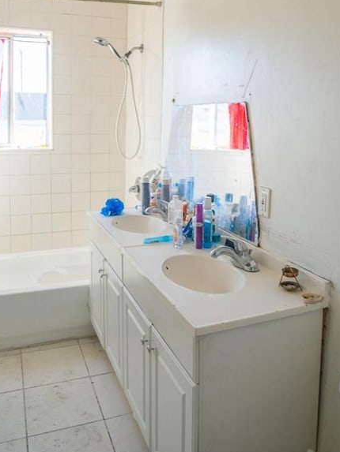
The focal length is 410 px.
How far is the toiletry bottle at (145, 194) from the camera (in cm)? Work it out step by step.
Edge pixels: (145, 174), (145, 212)
Actual size ≈ 23.0 cm
Apparent size = 212 − 174 = 38 px
Depth = focal length × actual size / apparent size = 410 × 23.0 / 38 = 248.2 cm
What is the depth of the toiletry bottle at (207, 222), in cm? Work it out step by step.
Edge pixels: (208, 196), (207, 248)
Actual size ≈ 23.4 cm
Apparent size = √((208 − 207)² + (248 − 196)²) = 52 px
Depth = focal length × actual size / apparent size = 410 × 23.4 / 52 = 184.5 cm
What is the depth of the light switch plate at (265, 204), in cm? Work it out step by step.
Edge pixels: (265, 186), (263, 218)
Actual size ≈ 12.6 cm
Apparent size = √((265 − 263)² + (218 − 186)²) = 32 px
Depth = focal length × actual size / apparent size = 410 × 12.6 / 32 = 161.4 cm
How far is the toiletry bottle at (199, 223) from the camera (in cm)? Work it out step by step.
Edge pixels: (199, 202), (198, 249)
Actual size ≈ 20.7 cm
Apparent size = √((199 − 198)² + (249 − 202)²) = 47 px
Depth = focal length × actual size / apparent size = 410 × 20.7 / 47 = 180.6 cm
